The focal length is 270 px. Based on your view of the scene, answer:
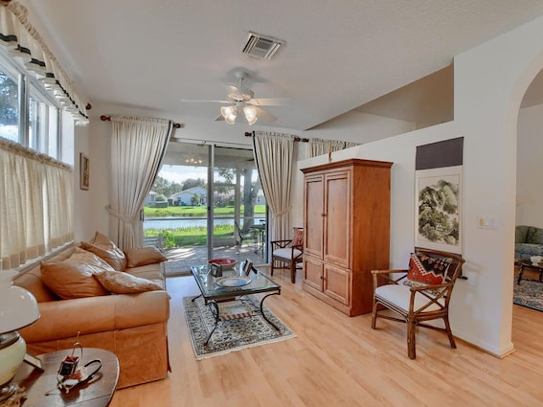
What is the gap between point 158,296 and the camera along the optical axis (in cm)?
209

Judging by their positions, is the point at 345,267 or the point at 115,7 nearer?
the point at 115,7

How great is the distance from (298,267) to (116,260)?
3.14 metres

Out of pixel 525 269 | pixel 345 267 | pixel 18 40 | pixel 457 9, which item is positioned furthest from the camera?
pixel 525 269

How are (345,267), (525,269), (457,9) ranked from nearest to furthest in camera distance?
1. (457,9)
2. (345,267)
3. (525,269)

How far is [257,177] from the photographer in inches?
215

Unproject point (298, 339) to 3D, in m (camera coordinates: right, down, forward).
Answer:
(0.27, 1.32, 2.64)

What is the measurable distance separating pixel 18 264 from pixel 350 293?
9.92ft

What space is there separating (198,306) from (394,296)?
2297 mm

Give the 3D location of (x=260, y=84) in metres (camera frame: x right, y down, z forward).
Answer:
(-0.14, -1.50, 3.47)

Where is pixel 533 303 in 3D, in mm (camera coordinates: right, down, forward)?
(3374, 1281, 3352)

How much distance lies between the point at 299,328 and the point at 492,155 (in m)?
2.46

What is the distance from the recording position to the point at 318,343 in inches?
101

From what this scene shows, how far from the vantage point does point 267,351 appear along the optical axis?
244 centimetres

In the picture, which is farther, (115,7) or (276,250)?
(276,250)

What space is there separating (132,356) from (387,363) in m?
1.98

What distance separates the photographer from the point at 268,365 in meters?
2.24

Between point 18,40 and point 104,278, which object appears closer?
point 18,40

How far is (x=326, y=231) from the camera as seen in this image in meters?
3.56

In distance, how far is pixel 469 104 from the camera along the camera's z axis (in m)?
2.50

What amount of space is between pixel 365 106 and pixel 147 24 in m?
4.09

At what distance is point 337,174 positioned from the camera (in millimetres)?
3343

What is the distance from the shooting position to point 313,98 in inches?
152
